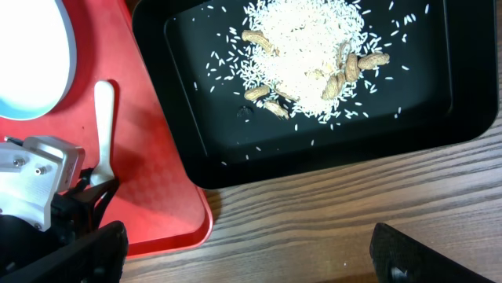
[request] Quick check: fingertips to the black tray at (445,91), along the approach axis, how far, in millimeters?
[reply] Roughly 155 millimeters.
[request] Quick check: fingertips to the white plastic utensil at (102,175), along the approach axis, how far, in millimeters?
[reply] Roughly 199 millimeters.
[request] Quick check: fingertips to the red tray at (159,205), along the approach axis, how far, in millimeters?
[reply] Roughly 188 millimeters.
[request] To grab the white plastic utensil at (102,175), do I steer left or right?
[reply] Hmm, left.
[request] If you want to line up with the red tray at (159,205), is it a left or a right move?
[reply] Left.
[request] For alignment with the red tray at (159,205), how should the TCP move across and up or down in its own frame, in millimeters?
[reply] The in-plane displacement from the gripper axis to the red tray at (159,205) amounts to 115 millimeters to the left and 139 millimeters down.
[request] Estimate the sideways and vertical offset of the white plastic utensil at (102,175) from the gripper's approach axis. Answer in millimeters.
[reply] Go 186 millimeters to the left and 102 millimeters down.
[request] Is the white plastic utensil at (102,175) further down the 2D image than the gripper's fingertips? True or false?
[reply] False.
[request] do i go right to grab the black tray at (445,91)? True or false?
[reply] True
